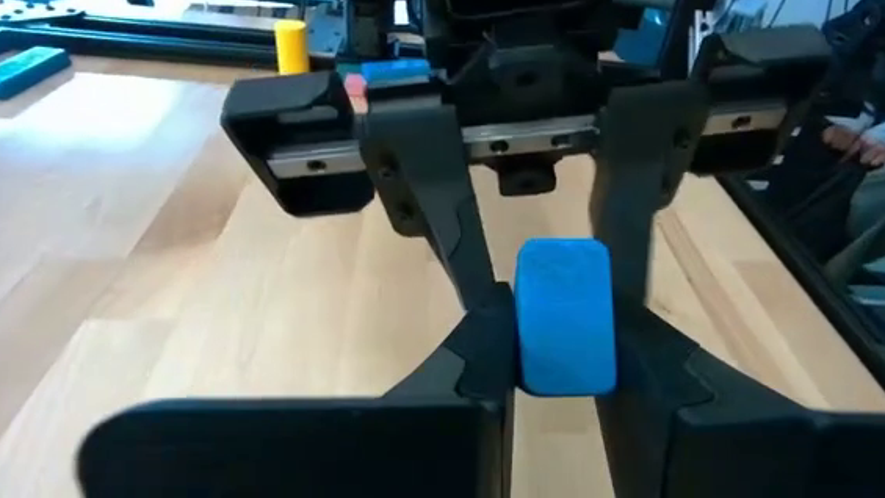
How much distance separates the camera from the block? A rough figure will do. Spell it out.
eight centimetres

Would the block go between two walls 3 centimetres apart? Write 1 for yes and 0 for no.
1

